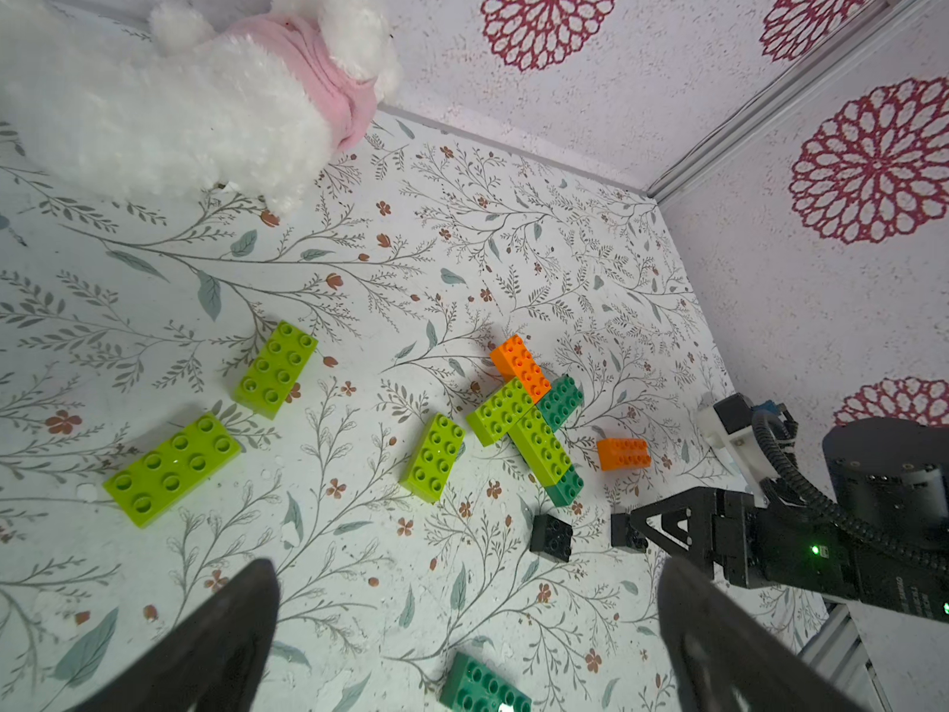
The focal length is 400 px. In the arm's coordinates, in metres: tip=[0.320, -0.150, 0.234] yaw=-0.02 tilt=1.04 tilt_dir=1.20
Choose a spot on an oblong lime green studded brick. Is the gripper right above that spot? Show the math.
Oblong lime green studded brick: pixel (199, 451)
Going straight down, the gripper lands at: (304, 572)
Offset right in the image ≈ -0.078 m
Offset up in the image ≈ 0.065 m
Image right, in the arm's axes = (cos(yaw), sin(yaw)) = (cos(-0.02), sin(-0.02)) = (1.000, -0.020)
Image up, in the arm's axes = (-sin(yaw), cos(yaw)) = (0.020, 1.000)
Move = offset right * image right + offset up * image up = -0.078 * (1.000, -0.020) + 0.065 * (0.020, 1.000) = (-0.077, 0.067) m
Goal = tip + move = (0.320, -0.150) + (-0.077, 0.067) = (0.243, -0.083) m
Length of the move = sqrt((-0.077)^2 + 0.067^2) = 0.102 m
Lined up (within 0.02 m)? 0.102 >= 0.02, so no
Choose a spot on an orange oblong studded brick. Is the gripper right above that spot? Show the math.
Orange oblong studded brick: pixel (622, 453)
Going straight down, the gripper lands at: (304, 572)
Offset right in the image ≈ 0.324 m
Offset up in the image ≈ 0.110 m
Image right, in the arm's axes = (cos(yaw), sin(yaw)) = (cos(-0.02), sin(-0.02)) = (1.000, -0.020)
Image up, in the arm's axes = (-sin(yaw), cos(yaw)) = (0.020, 1.000)
Move = offset right * image right + offset up * image up = 0.324 * (1.000, -0.020) + 0.110 * (0.020, 1.000) = (0.326, 0.104) m
Goal = tip + move = (0.320, -0.150) + (0.326, 0.104) = (0.646, -0.046) m
Length of the move = sqrt(0.326^2 + 0.104^2) = 0.342 m
Lined up (within 0.02 m)? 0.342 >= 0.02, so no
